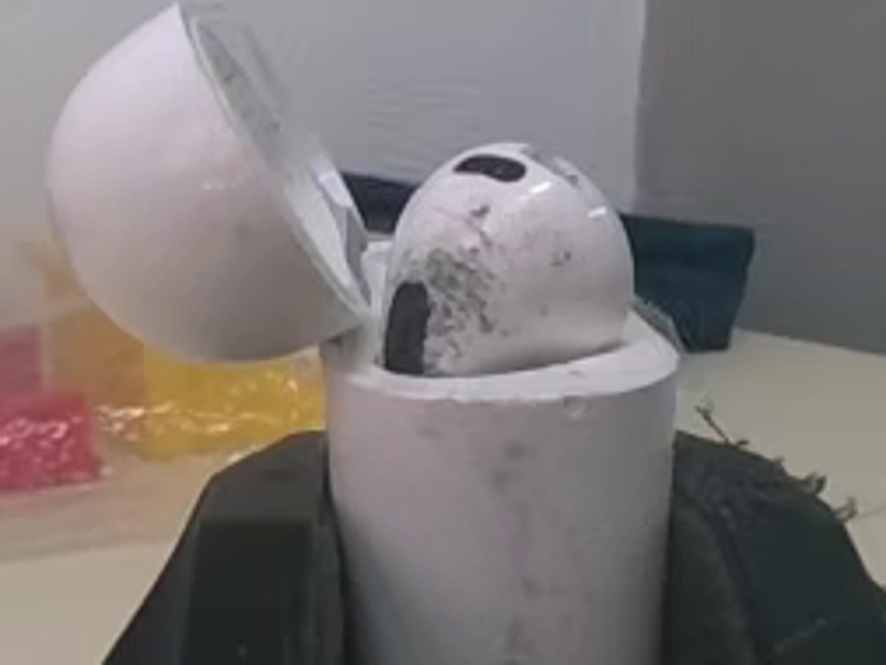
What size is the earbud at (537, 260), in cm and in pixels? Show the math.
Physical size ~ 1.4 cm
Edge pixels: (390, 260), (628, 260)
Size in pixels = 628 - 390 = 238 px
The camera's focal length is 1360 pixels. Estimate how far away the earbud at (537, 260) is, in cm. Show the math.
Depth = focal length * physical size / size in pixels = 1360 * 1.4 / 238 = 8.0 cm
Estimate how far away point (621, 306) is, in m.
0.079
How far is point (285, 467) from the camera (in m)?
0.086
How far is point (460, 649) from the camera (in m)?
0.076
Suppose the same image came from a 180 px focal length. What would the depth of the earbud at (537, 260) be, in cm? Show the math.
Depth = focal length * physical size / size in pixels = 180 * 1.4 / 238 = 1.1 cm
